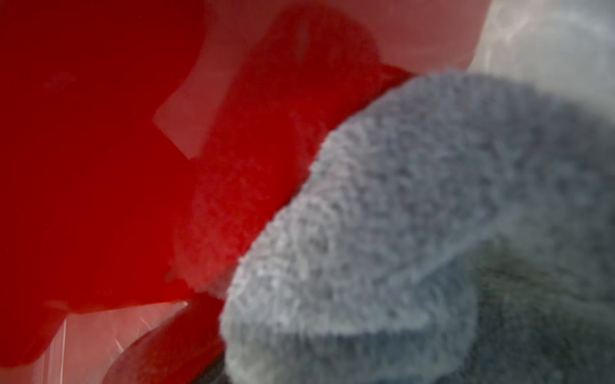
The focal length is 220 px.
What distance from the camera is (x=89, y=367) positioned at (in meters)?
0.18

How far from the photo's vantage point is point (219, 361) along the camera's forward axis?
66mm
